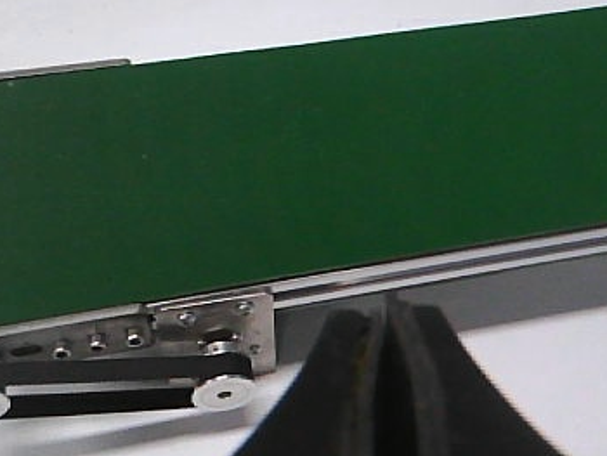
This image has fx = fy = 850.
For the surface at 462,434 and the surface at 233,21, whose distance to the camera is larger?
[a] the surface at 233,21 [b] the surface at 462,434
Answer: [a]
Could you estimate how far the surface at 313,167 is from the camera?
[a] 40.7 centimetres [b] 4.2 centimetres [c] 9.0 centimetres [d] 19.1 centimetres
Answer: [a]
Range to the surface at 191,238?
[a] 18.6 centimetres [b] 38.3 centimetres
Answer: [b]
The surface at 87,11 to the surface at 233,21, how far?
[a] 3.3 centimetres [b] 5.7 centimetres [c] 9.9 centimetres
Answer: [c]
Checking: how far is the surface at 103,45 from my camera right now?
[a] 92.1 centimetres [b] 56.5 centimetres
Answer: [b]
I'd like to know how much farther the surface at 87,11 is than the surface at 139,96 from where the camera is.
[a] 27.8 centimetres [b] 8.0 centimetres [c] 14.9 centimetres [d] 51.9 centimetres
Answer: [c]
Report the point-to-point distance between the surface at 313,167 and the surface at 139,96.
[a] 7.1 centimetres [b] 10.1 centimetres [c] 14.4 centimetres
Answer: [b]
